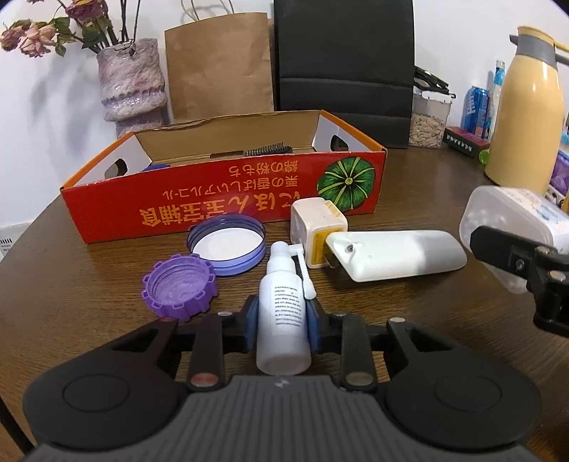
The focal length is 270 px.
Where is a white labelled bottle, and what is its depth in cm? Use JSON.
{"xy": [283, 348], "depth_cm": 11.3}
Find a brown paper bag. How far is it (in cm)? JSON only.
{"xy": [218, 58], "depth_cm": 39.3}
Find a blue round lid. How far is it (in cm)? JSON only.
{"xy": [232, 241], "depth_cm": 22.9}
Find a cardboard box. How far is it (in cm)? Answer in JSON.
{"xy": [210, 178], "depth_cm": 21.7}
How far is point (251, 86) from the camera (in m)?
0.422
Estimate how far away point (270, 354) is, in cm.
11.3
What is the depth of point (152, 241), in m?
0.237
